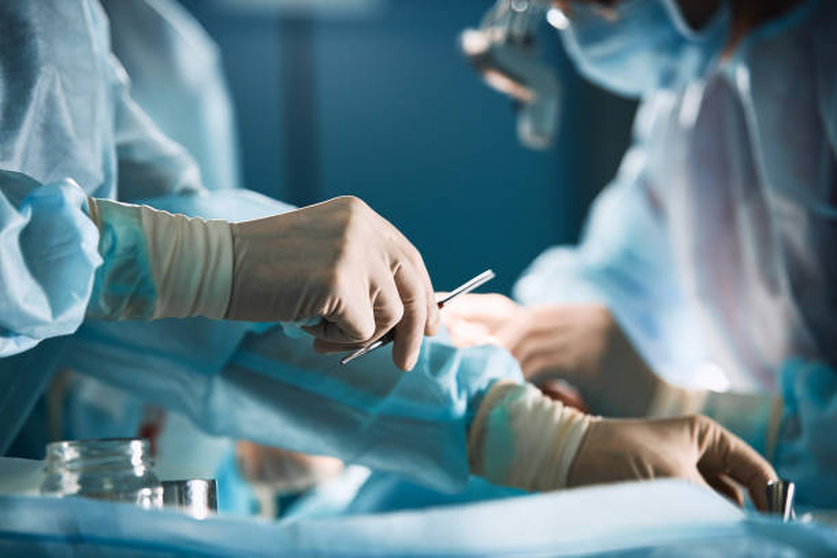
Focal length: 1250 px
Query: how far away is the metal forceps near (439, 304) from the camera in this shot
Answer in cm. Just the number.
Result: 87.1
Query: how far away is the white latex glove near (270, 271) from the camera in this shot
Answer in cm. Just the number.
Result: 76.9
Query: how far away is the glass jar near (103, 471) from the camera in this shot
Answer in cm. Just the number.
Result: 71.5
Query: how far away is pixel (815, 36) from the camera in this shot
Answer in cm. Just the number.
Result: 113.1
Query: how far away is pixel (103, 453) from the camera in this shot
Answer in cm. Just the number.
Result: 71.6
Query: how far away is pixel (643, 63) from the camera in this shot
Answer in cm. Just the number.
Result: 127.4
